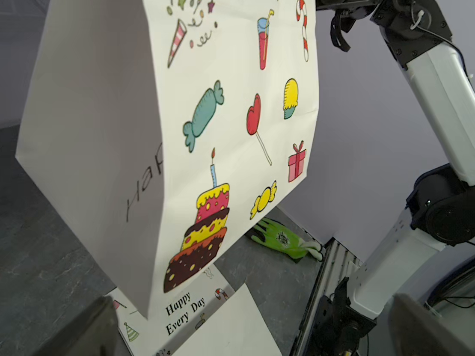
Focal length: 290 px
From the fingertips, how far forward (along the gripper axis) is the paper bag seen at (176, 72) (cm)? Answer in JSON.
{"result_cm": 5.8}
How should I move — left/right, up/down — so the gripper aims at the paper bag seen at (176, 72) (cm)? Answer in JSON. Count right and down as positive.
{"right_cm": -2.9, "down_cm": -6.0}
